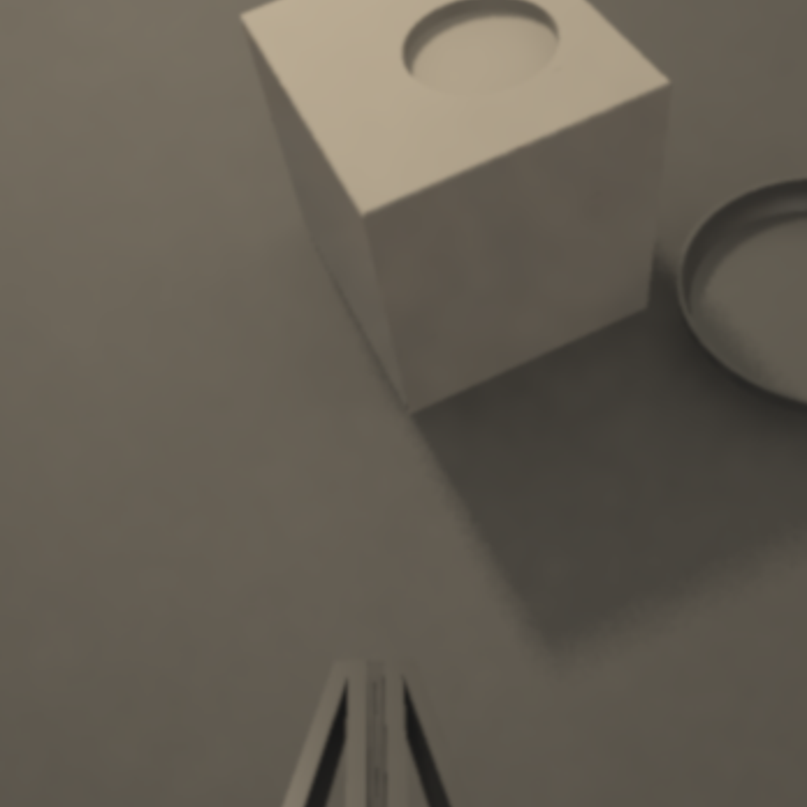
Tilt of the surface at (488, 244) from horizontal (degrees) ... 90°
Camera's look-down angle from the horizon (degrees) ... 56°
